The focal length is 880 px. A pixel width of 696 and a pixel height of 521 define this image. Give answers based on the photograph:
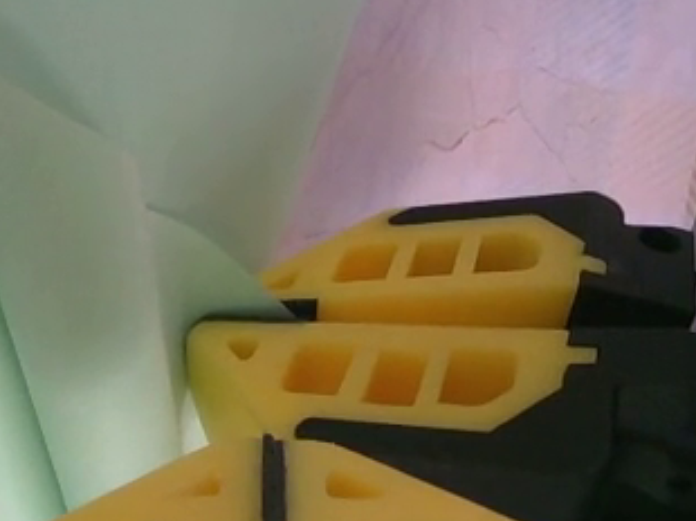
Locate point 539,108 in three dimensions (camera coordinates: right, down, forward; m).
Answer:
(0.063, -0.050, 0.293)

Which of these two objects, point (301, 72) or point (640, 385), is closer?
point (640, 385)

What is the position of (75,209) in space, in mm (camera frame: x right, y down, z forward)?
(-33, -6, 105)

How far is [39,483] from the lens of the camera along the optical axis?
0.13 meters

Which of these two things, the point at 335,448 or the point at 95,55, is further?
the point at 95,55

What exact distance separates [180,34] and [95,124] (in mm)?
21

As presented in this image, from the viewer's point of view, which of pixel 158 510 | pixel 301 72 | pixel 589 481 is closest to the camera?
pixel 158 510

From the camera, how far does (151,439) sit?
129mm

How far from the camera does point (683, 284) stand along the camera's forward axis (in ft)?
0.43

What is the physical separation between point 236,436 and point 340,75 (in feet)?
0.25

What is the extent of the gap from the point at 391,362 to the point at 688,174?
0.55 m

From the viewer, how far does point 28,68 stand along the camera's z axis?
0.10 metres

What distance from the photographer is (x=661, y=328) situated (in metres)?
0.12

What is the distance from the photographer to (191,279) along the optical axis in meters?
0.14

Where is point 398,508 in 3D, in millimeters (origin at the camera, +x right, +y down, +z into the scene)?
(4, 21, 77)

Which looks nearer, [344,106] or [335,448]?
[335,448]

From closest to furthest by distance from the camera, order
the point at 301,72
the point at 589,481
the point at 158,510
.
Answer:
the point at 158,510 < the point at 589,481 < the point at 301,72

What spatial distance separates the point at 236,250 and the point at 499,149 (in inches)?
5.15

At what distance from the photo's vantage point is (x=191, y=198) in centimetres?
14.1

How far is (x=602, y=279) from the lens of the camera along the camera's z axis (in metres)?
0.13

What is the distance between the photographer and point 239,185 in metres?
0.15

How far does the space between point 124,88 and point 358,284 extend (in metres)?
0.05
